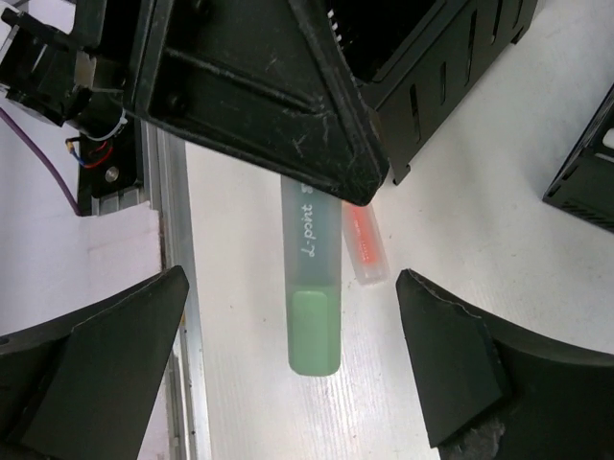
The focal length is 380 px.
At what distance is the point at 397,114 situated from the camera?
248 millimetres

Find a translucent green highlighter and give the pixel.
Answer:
[312,288]

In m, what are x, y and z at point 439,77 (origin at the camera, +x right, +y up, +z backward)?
(0.092, 0.110, -0.259)

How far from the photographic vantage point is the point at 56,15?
0.567m

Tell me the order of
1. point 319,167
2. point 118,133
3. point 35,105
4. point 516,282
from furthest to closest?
1. point 118,133
2. point 35,105
3. point 516,282
4. point 319,167

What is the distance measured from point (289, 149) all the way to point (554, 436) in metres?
0.102

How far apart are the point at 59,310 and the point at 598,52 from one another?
60.2cm

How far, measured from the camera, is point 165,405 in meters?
0.360

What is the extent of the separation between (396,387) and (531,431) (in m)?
0.258

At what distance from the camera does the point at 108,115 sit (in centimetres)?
43.6

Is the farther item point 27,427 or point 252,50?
point 252,50

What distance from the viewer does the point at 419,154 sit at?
34.4 centimetres

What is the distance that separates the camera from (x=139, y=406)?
11.0 cm

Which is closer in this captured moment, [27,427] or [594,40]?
[27,427]

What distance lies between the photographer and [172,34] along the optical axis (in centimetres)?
11.0

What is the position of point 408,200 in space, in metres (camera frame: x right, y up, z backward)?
(0.091, 0.031, -0.338)

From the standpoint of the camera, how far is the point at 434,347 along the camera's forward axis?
11.0cm

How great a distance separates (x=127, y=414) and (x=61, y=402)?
31 mm
